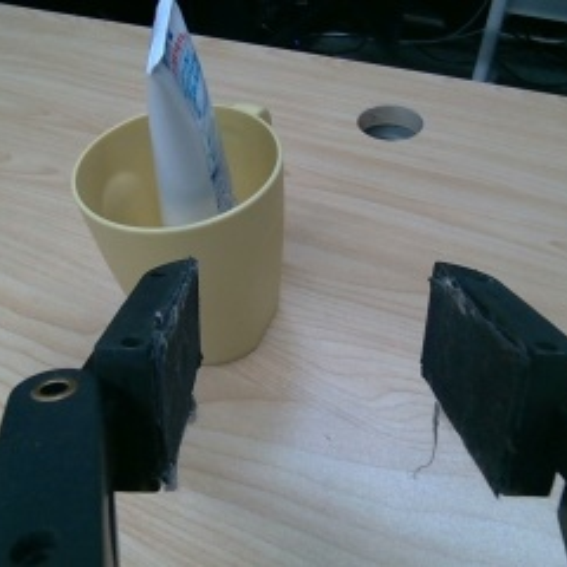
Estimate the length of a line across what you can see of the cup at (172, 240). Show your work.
Actual size ~ 7.3 cm
Endpoints: (101, 249), (282, 227)
Size in the image = sqrt((282 - 101)**2 + (249 - 227)**2) = 182 px
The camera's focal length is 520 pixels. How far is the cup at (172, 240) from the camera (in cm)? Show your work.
Distance from the camera = focal length * actual size / size in the image = 520 * 7.3 / 182 = 20.9 cm
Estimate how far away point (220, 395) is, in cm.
25.0
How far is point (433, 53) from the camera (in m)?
1.743
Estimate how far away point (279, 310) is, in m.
0.281
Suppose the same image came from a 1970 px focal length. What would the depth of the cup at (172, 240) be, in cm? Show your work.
Distance from the camera = focal length * actual size / size in the image = 1970 * 7.3 / 182 = 79.0 cm
